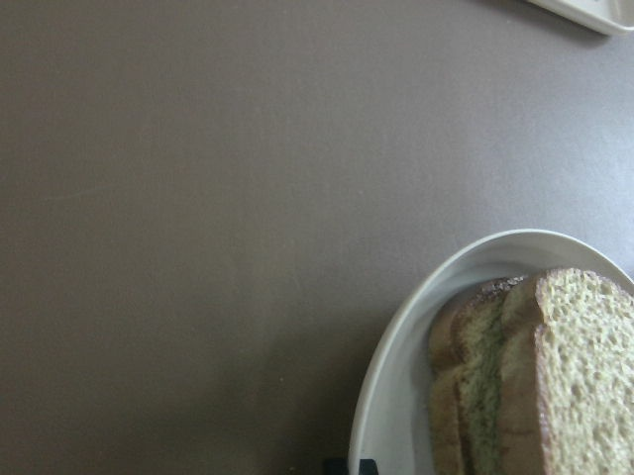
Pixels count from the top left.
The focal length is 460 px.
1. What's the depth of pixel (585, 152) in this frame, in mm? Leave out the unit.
268
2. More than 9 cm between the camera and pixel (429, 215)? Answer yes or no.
Yes.
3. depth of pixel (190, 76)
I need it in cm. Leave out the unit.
19.2
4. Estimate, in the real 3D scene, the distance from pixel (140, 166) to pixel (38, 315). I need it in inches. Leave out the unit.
2.5
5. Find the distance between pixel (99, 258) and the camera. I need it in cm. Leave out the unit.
15.9
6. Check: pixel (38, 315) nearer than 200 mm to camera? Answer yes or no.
Yes.
